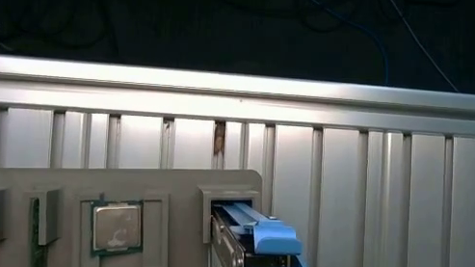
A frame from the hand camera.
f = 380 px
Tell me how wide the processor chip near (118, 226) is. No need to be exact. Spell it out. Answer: Three centimetres
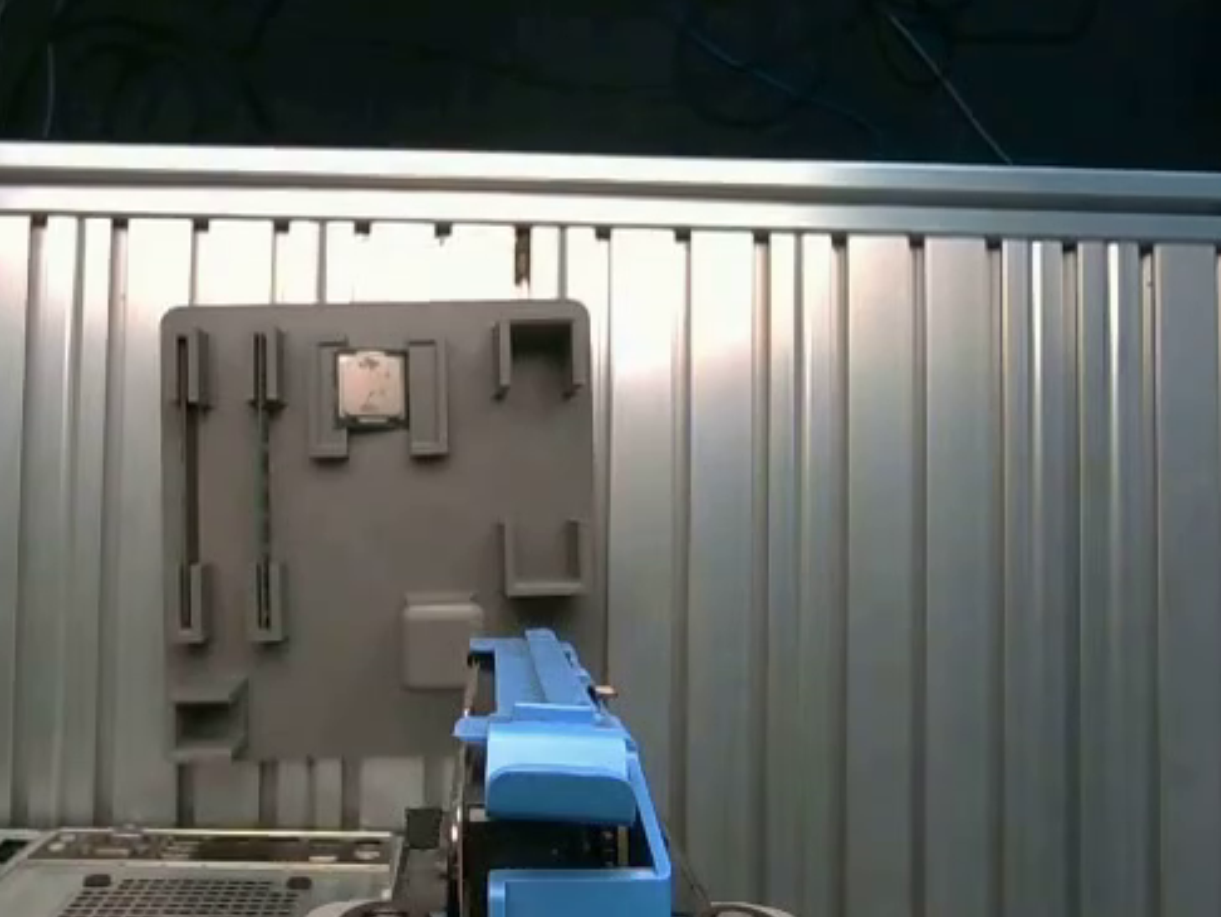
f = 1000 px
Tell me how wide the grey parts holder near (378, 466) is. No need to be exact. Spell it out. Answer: Twenty centimetres
